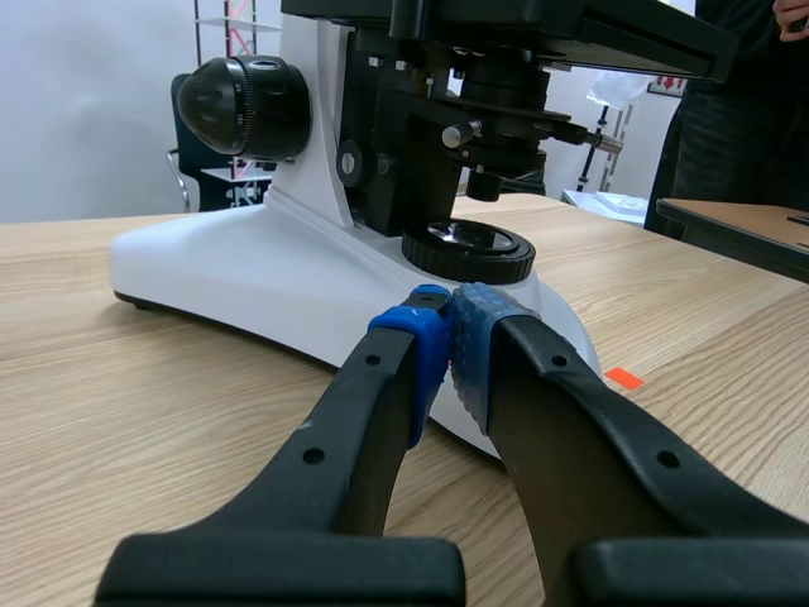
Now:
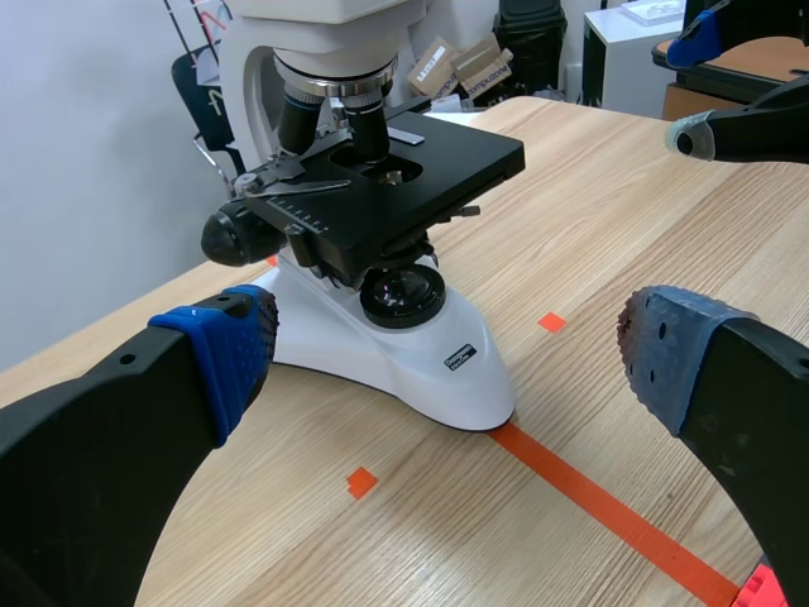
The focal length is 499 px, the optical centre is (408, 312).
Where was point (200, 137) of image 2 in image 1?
[176, 153]
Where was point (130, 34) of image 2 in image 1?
[144, 38]
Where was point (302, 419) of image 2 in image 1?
[239, 409]
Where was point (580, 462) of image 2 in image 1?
hidden
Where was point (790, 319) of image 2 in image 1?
out of view
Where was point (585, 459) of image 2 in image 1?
hidden
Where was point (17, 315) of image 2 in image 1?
out of view
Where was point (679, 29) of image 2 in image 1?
[646, 222]
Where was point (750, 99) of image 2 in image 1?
[759, 258]
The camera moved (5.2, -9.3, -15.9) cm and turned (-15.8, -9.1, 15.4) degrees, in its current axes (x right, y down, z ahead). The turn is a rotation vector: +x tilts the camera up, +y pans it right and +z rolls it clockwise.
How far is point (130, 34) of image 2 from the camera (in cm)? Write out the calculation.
Same point in image 1: (144, 38)
Lens distortion: small
With the camera's turn undone = (144, 38) rotated by (15.8, 9.1, -15.4) degrees = (113, -54)
Shift in y = -54 - 34 = -88 px
Pixels from centre = -54 - 312 = -366 px
Depth = (focal length * move down - pixels from centre * move ahead) / shift = (499 * (-9.3) - (-366) * (-15.9)) / (-88) = (-4640.7 - 5819.4) / (-88) = -10460.1 / (-88) = 118.9 cm
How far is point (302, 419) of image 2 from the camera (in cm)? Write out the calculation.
Same point in image 1: (239, 409)
Lens distortion: small
With the camera's turn undone = (239, 409) rotated by (15.8, 9.1, -15.4) degrees = (338, 299)
Shift in y = 299 - 419 = -120 px
Pixels from centre = 299 - 312 = -13 px
Depth = (focal length * move down - pixels from centre * move ahead) / shift = (499 * (-9.3) - (-13) * (-15.9)) / (-120) = (-4640.7 - 206.7) / (-120) = -4847.4 / (-120) = 40.4 cm
